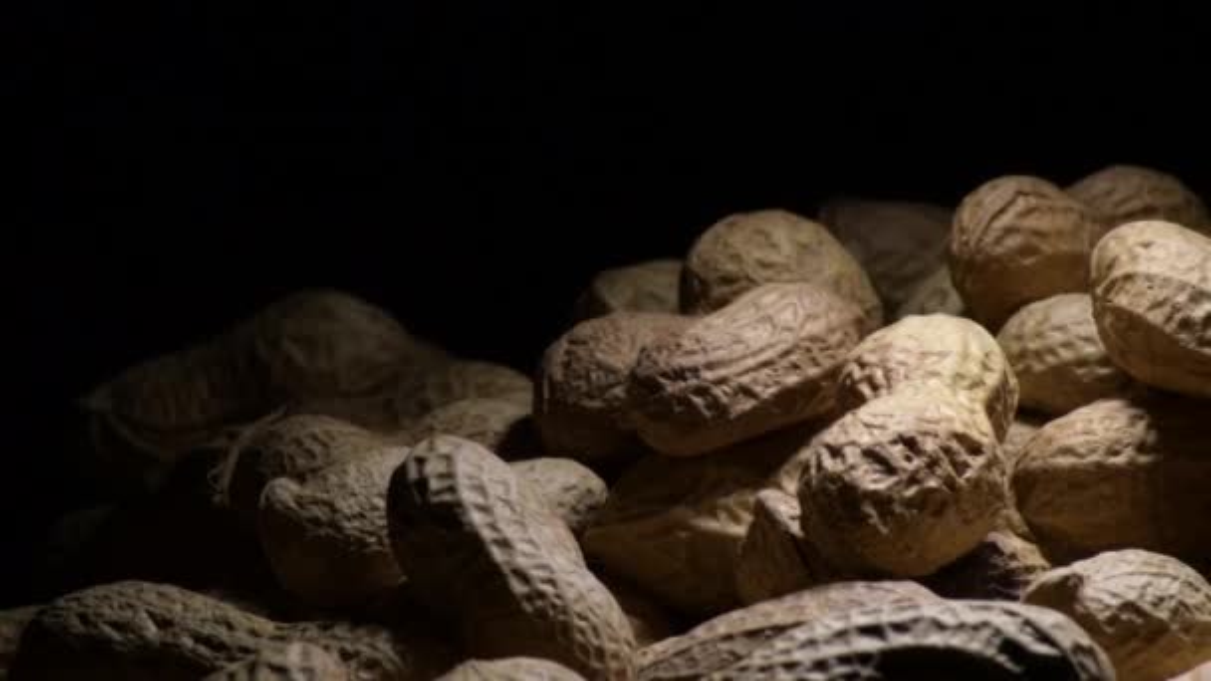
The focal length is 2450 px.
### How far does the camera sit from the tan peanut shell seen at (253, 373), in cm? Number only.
31.6

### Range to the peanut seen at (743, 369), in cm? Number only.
25.8

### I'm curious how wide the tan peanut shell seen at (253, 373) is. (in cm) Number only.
1.2

